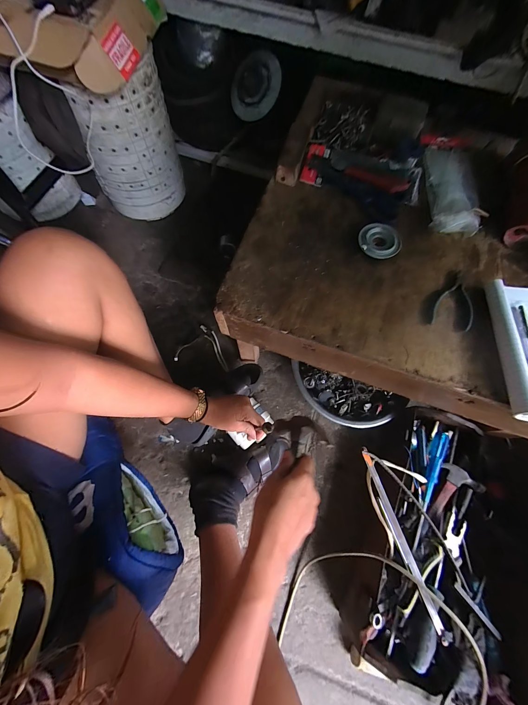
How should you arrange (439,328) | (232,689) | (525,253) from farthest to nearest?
1. (525,253)
2. (439,328)
3. (232,689)

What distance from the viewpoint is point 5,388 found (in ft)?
0.770

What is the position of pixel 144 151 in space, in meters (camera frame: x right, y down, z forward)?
(-0.302, -0.505, 0.664)

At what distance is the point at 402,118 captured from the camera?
51.1 cm

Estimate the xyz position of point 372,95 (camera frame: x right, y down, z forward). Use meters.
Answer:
(0.231, -0.544, 0.560)

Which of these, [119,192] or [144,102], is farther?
[119,192]

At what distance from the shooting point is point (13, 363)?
247 millimetres

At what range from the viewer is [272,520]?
0.955ft

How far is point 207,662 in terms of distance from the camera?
224 millimetres

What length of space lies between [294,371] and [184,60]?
2.897ft

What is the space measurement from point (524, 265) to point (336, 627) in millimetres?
789

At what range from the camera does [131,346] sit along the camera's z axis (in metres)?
0.428

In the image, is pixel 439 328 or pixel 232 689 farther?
pixel 439 328

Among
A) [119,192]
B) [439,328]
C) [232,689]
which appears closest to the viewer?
[232,689]

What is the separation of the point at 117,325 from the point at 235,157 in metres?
0.817

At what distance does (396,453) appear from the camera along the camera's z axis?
2.047ft

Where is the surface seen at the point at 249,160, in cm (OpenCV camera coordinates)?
(-5.0, -65.7, 90.4)

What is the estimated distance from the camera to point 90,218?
2.805ft

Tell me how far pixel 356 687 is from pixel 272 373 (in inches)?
25.94

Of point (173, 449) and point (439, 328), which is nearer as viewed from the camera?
point (439, 328)

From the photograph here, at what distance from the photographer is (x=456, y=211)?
1.570 feet

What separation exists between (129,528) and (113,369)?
0.252 m

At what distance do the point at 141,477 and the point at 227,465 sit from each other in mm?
176
